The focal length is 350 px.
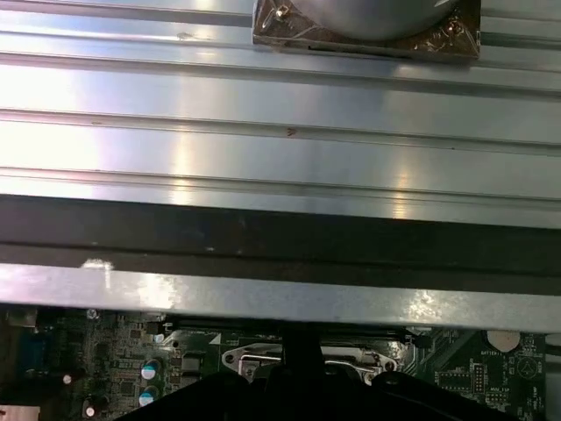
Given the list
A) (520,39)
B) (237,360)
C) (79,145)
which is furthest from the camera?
(520,39)

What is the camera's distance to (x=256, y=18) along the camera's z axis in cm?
23.7

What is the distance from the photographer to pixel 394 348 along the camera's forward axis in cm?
20.5

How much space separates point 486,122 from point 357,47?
108 mm

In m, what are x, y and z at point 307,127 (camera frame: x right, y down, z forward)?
(0.020, -0.061, 0.245)

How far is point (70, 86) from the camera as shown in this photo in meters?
0.24

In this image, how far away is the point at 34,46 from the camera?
0.24m

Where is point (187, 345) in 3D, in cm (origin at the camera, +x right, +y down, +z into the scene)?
(-5.3, 7.6, 20.2)

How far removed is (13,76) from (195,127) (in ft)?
0.42

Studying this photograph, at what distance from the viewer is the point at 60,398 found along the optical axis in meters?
0.19

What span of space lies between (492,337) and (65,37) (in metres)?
0.34

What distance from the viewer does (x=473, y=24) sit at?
0.24 m

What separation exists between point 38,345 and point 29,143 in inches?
5.16

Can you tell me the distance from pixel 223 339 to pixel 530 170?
24.0 centimetres

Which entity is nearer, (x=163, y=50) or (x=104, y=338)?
(x=104, y=338)

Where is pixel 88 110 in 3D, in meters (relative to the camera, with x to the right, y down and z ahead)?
(-0.130, -0.071, 0.236)

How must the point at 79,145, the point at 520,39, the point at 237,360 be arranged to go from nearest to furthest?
1. the point at 237,360
2. the point at 79,145
3. the point at 520,39

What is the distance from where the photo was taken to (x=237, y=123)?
24.3cm

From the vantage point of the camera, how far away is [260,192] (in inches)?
9.42

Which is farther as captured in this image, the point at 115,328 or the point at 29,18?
the point at 29,18

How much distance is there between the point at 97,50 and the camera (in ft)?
0.78

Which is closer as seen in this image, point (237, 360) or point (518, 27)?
point (237, 360)

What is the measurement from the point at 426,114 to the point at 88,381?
10.92 inches
